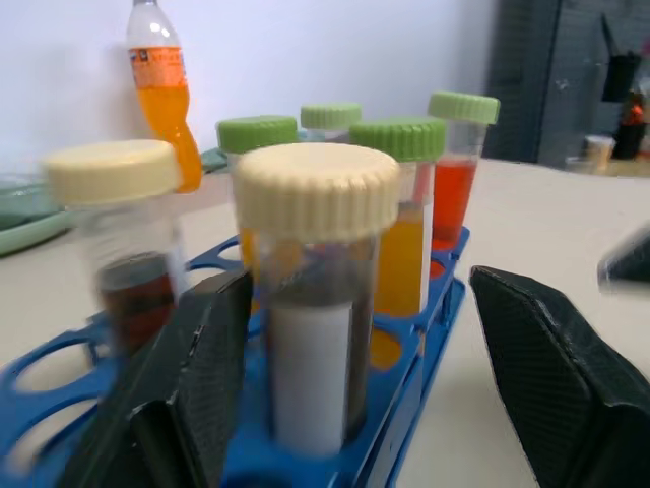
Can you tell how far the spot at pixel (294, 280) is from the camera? 8.2 centimetres
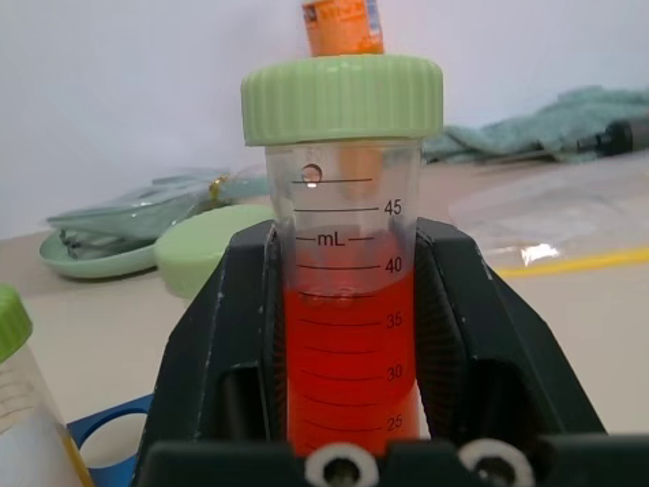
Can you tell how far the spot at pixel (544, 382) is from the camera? 6.5 centimetres
